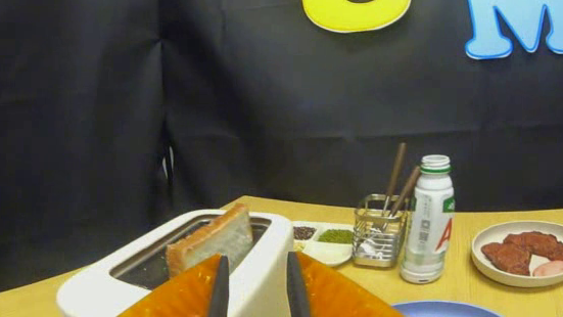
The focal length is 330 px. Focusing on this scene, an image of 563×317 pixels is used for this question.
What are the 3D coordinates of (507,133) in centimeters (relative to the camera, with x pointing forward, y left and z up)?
(64.4, -52.3, 4.9)

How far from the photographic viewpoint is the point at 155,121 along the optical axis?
0.974 meters

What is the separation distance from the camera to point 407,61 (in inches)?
27.90

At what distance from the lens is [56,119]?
68.9 centimetres

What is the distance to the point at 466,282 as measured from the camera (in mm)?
405

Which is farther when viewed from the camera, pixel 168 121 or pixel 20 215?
pixel 168 121

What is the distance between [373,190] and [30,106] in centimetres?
86.2

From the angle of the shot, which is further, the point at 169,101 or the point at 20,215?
the point at 169,101

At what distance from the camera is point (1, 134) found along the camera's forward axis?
1.840 feet

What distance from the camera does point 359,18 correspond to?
0.731 metres

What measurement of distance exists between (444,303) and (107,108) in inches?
35.53

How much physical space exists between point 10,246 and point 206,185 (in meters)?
0.614

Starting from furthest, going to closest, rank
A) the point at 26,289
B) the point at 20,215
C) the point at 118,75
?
1. the point at 118,75
2. the point at 20,215
3. the point at 26,289

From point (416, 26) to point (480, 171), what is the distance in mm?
415

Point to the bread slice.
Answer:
(209, 238)

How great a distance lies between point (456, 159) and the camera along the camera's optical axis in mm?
706

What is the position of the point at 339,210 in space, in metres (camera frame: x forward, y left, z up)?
(0.780, -0.139, -0.142)

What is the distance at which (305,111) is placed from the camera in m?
0.825
